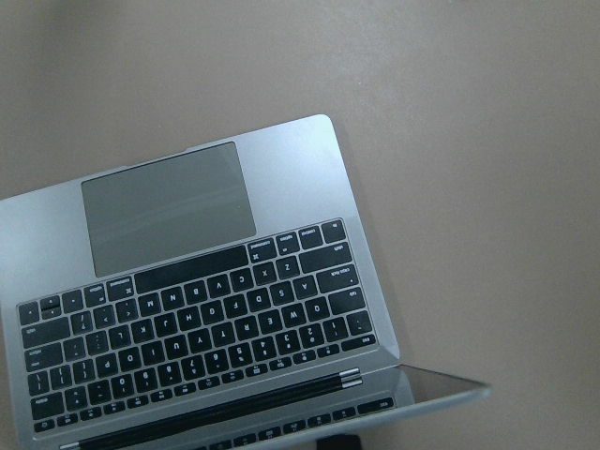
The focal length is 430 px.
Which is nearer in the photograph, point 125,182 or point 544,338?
point 544,338

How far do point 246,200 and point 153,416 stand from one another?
0.181m

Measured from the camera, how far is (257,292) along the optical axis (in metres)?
0.342

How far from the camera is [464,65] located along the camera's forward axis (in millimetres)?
380

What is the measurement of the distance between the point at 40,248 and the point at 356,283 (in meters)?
0.262

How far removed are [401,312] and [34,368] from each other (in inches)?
11.57

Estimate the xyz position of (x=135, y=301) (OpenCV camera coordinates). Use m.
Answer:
(-0.132, 0.062, 0.346)

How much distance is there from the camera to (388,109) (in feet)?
1.234

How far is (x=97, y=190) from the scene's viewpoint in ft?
1.204

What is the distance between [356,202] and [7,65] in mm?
352

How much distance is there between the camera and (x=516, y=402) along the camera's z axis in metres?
0.325

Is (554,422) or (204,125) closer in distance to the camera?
(554,422)

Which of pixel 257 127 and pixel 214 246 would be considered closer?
pixel 214 246

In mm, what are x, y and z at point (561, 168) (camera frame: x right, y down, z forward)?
(214, -46, 357)

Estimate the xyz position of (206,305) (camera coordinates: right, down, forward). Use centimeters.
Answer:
(-7.4, 6.4, 34.2)

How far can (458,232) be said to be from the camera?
1.154ft

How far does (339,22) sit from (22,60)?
30.0cm

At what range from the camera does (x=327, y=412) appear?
0.322 metres

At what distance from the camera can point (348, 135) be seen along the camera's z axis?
373mm

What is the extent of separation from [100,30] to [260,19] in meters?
0.151

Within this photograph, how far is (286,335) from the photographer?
335 millimetres
